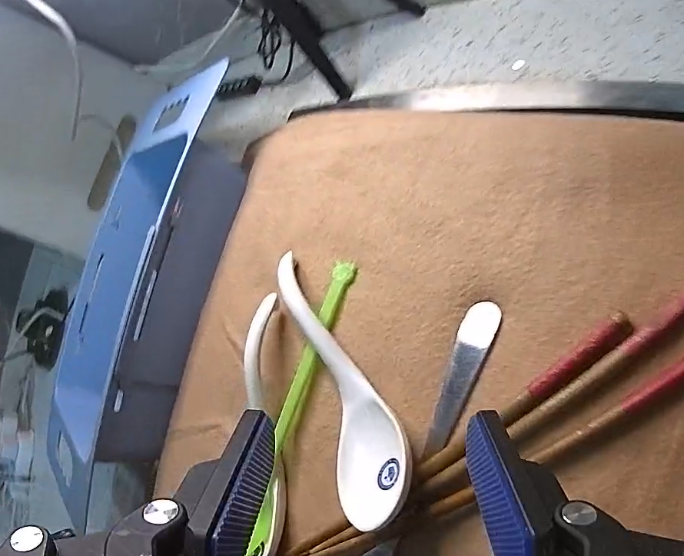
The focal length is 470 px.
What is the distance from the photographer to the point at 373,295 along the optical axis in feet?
0.789

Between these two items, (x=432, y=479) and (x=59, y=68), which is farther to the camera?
(x=59, y=68)

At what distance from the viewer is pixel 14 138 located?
50.7 centimetres

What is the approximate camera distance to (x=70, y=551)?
0.067 m

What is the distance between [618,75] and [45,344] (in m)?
0.815

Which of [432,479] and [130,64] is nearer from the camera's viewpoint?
[432,479]

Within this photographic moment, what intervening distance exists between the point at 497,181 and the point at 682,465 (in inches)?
5.83

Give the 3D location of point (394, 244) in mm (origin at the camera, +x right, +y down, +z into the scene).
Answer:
(27, -17, 242)

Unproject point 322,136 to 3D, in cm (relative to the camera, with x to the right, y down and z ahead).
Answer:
(-1.3, -9.2, 29.9)

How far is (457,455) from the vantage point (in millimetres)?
181

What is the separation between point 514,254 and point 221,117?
0.406 meters

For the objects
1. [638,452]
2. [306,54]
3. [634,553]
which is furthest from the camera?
[306,54]

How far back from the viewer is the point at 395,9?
364 mm

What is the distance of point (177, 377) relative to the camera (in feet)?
1.115

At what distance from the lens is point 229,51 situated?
0.502 m

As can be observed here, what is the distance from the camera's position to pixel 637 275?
15.9cm

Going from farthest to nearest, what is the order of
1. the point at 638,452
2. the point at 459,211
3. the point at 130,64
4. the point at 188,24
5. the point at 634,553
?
the point at 130,64 → the point at 188,24 → the point at 459,211 → the point at 638,452 → the point at 634,553

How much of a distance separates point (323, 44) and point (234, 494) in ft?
1.417

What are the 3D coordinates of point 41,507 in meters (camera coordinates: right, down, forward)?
(-0.489, 0.358, 0.583)

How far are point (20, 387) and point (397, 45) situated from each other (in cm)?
85.3

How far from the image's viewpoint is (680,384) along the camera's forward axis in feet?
0.440

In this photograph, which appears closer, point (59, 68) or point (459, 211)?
point (459, 211)

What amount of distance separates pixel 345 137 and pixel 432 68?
10.2 cm
